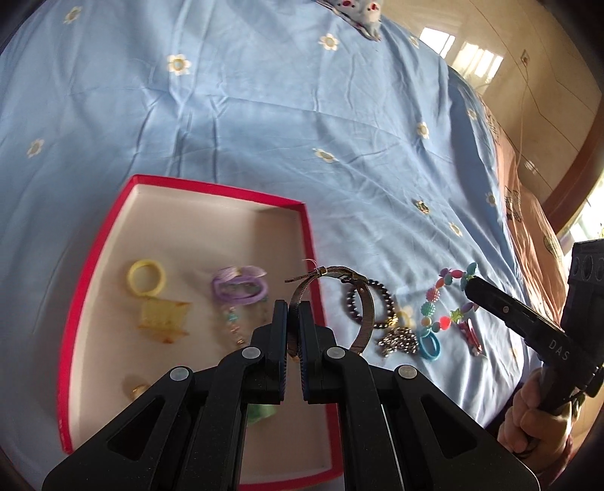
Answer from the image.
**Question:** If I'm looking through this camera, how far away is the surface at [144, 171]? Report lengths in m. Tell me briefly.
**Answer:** Approximately 0.277m.

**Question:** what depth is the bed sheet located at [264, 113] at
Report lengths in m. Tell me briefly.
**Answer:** About 0.386m.

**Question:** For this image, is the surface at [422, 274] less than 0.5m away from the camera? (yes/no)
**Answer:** Yes

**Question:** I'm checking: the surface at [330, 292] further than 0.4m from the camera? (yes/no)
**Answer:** No

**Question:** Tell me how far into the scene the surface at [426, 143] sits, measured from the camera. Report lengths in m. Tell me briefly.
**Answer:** Maybe 0.499m.

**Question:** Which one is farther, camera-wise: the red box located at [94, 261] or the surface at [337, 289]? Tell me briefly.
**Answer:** The surface at [337, 289], by depth.

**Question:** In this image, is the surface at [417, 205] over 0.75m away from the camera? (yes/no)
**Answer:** No

